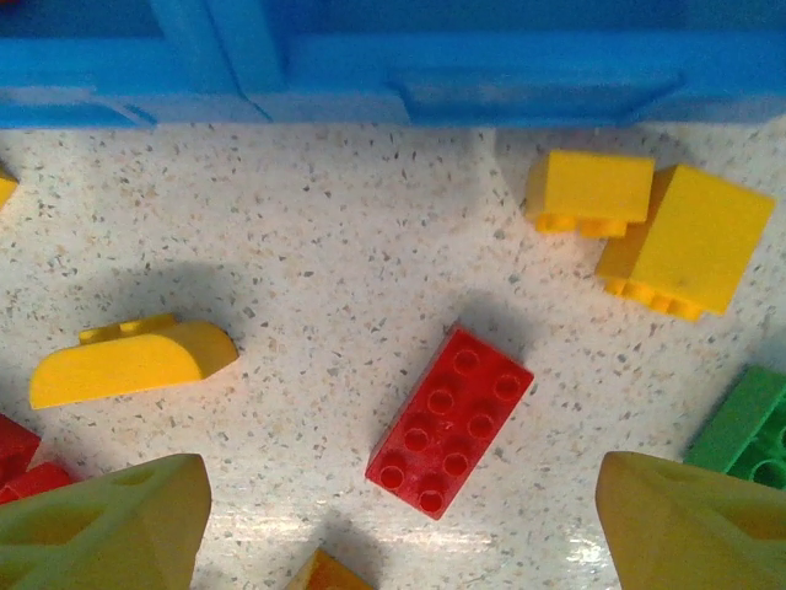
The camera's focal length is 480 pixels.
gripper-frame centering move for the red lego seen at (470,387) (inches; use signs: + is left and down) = [-1, 1]
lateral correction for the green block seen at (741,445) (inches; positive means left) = -4
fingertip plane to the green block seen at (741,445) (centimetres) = 5
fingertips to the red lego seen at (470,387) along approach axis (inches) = 3
